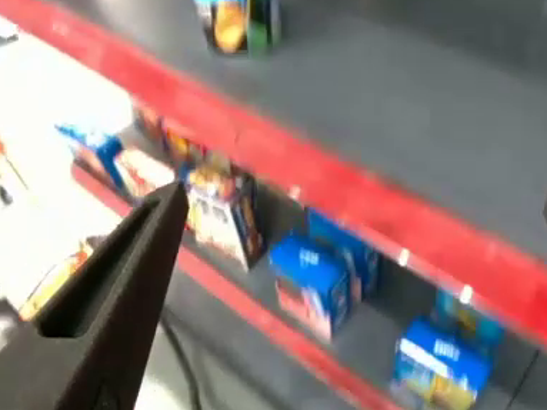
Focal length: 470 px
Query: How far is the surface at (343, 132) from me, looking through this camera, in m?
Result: 0.330 meters.
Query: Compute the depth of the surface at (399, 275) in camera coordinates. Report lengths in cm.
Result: 65.1 centimeters.
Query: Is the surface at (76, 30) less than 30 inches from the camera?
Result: Yes.
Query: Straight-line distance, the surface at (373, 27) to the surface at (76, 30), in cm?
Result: 26.3 centimeters.
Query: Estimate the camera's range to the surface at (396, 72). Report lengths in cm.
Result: 36.3 centimeters.
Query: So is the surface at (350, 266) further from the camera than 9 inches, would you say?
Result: Yes.
